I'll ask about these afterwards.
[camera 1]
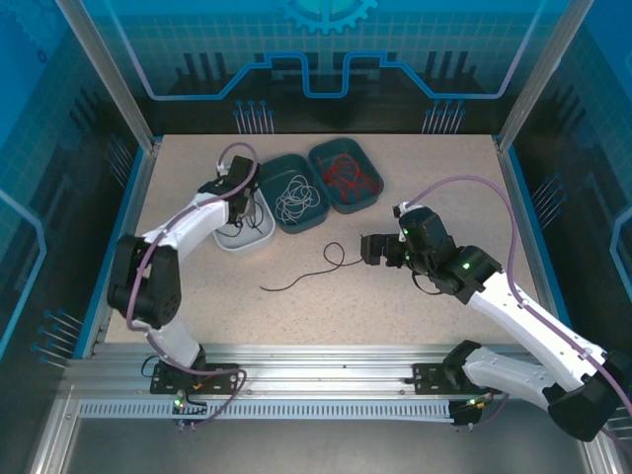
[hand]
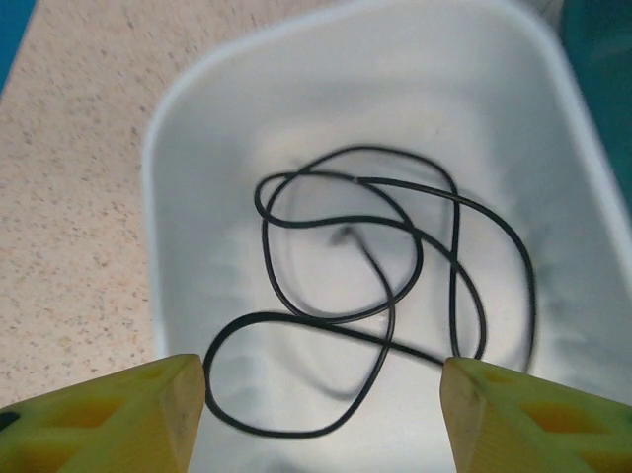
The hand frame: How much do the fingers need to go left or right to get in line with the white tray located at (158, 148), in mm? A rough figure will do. 69mm left
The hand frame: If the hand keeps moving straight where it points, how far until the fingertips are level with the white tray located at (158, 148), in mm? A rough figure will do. 92mm
